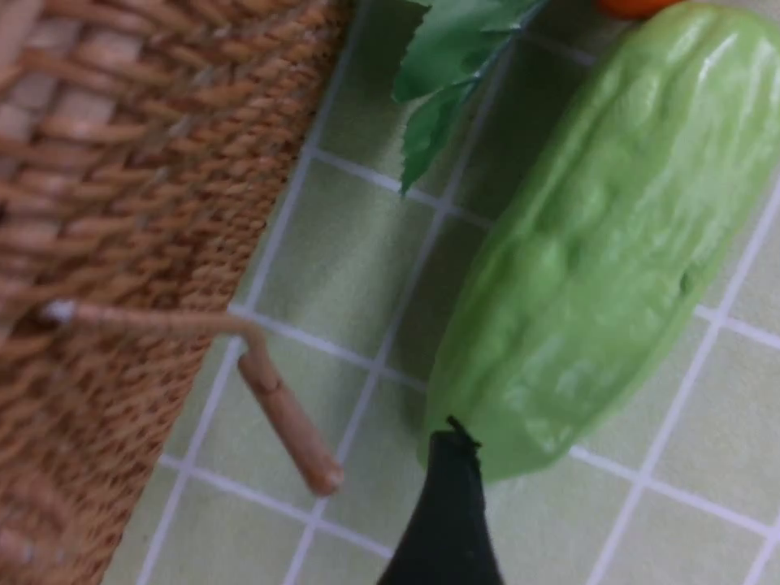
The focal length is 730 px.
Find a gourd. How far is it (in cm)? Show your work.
Pixel: (613, 244)
Edges: (523, 184), (701, 297)
Apparent size = √((701 − 523)² + (297 − 184)²) = 211 px
Real size ≈ 4.5 cm
Depth = focal length × real size ÷ apparent size = 730 × 4.5 ÷ 211 = 15.6 cm
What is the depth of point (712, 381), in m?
0.195
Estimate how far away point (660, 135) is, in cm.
14.5
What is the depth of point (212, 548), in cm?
21.0
